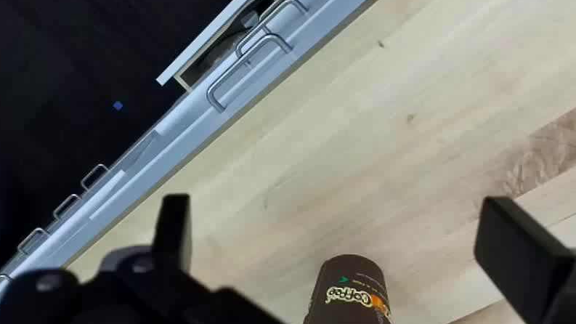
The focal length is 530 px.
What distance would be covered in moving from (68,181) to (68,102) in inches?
10.69

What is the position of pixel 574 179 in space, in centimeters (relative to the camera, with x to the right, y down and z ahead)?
(21.6, 1.3, 42.8)

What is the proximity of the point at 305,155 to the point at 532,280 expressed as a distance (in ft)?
1.045

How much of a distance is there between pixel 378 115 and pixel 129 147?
121.5 cm

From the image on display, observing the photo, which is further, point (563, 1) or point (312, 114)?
point (312, 114)

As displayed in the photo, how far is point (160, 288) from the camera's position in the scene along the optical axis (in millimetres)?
105

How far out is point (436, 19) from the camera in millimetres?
382

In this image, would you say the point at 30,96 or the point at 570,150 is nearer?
the point at 570,150

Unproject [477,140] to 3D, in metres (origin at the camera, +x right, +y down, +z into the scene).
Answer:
(0.143, -0.016, 0.423)

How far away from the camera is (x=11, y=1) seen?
1.342 m

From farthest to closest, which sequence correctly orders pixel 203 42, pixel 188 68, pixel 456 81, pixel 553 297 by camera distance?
pixel 188 68, pixel 203 42, pixel 456 81, pixel 553 297

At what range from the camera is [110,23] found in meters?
1.338

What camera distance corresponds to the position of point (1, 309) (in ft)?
0.310

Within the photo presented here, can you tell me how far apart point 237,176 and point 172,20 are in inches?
37.44

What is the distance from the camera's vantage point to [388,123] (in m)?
0.426

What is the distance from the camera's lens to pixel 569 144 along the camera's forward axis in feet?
1.362

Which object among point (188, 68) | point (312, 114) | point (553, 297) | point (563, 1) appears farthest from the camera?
point (188, 68)

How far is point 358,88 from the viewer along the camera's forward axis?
41.6cm

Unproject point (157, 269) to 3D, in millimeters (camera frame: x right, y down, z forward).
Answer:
(-28, 23, 111)

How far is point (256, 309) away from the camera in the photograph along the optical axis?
0.093 meters

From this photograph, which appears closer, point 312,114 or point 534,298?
point 534,298

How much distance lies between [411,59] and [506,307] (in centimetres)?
25.2

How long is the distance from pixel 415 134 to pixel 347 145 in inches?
2.10
